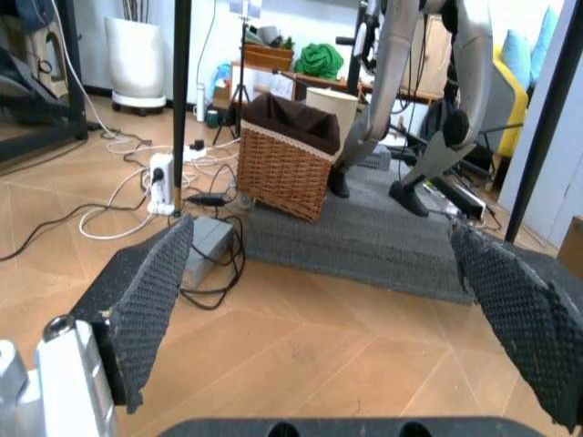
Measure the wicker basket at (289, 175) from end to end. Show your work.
Real size ≈ 28.6 cm
Endpoints: (240, 156), (325, 189)
Size in the image = √((325 − 240)² + (189 − 156)²) = 91 px
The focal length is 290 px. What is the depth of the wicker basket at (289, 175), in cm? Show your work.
Distance = focal length × real size / size in the image = 290 × 28.6 / 91 = 91.1 cm
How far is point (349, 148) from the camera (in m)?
1.110
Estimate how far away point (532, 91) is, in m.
2.123
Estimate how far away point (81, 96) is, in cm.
157.5
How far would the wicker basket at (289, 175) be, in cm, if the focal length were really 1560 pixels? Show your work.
Distance = focal length × real size / size in the image = 1560 × 28.6 / 91 = 490.3 cm
